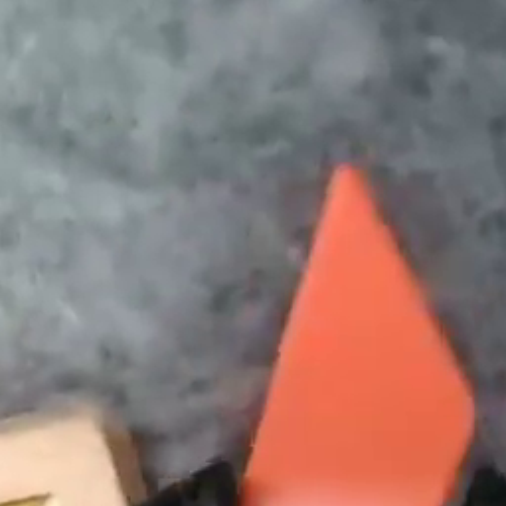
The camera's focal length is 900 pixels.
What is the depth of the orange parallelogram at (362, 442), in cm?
11.0
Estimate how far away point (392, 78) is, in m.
0.106
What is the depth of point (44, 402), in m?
0.124
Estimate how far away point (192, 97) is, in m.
0.109
